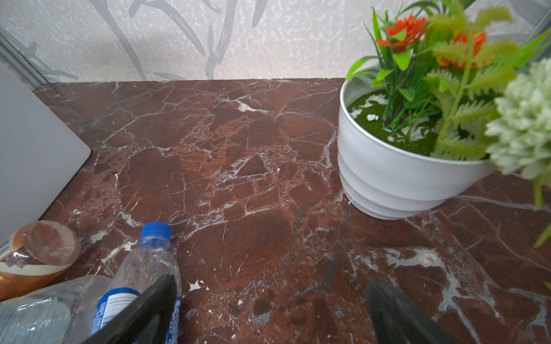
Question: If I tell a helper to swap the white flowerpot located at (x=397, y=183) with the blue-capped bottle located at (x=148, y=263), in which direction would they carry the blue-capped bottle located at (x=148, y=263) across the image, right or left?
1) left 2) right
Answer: 2) right

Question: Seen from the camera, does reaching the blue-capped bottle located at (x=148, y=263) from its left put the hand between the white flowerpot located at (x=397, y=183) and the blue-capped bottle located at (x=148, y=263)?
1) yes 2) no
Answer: 2) no

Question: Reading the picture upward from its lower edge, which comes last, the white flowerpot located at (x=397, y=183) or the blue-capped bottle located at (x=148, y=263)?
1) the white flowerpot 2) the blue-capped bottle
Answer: 1) the white flowerpot

